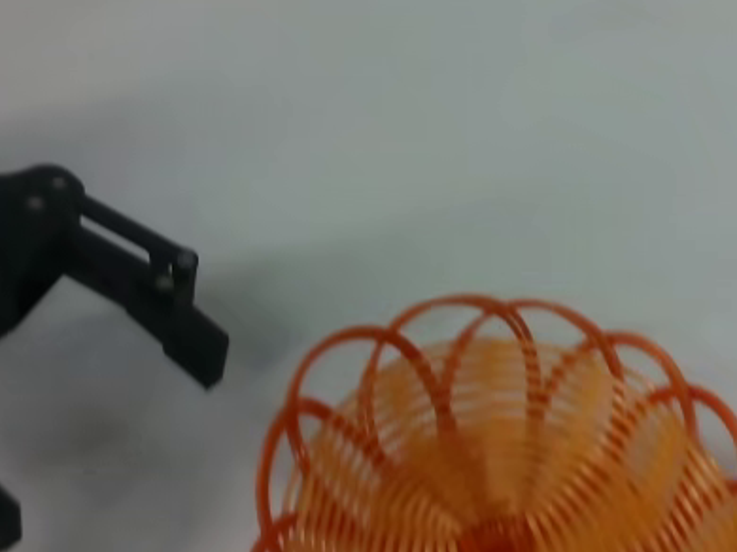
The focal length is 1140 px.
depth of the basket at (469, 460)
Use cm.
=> 31.5 centimeters
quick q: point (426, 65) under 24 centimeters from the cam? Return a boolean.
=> false
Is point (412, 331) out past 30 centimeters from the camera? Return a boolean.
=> true
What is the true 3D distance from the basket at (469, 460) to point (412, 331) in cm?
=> 5.9 centimeters
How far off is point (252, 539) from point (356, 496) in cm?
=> 3.8 centimeters
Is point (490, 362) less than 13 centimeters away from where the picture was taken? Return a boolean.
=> false
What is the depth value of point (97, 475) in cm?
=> 34.9 centimeters
